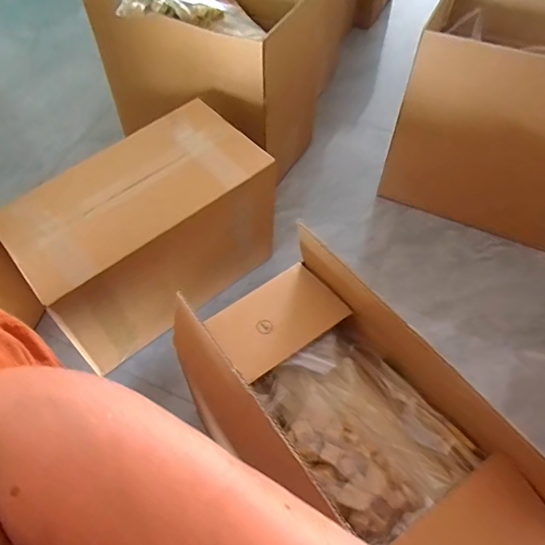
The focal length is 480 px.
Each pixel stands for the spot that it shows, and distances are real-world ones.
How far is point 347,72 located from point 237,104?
0.934 metres

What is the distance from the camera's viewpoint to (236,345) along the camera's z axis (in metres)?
0.579

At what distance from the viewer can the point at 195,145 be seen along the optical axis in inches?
31.07

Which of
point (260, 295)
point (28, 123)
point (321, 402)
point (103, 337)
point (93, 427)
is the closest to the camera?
point (93, 427)

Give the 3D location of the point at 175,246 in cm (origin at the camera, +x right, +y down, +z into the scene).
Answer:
(-15.4, -4.1, 73.2)

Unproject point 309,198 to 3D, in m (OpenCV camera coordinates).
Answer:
(0.079, -0.169, 1.121)

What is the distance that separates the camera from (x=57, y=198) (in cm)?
72.6

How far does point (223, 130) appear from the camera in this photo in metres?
0.792

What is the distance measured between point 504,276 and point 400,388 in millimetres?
521

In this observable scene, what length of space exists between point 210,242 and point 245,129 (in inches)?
10.53

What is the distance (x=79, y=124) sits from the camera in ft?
4.012

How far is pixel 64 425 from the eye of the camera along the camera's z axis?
0.192m

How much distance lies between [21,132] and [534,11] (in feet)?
3.799

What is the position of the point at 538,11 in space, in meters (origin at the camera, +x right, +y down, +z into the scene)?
(0.469, -0.466, 0.935)

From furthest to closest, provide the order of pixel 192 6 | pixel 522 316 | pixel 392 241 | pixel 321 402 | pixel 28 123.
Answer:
1. pixel 28 123
2. pixel 392 241
3. pixel 522 316
4. pixel 192 6
5. pixel 321 402

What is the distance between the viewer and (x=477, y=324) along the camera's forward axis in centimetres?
94.4

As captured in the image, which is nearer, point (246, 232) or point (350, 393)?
point (350, 393)

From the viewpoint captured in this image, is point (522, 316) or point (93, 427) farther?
point (522, 316)

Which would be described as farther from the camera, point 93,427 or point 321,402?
point 321,402

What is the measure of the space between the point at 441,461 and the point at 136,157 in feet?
2.054

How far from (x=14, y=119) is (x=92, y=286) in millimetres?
878

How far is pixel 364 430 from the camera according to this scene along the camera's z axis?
1.771ft

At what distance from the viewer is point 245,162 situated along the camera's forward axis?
0.774 metres
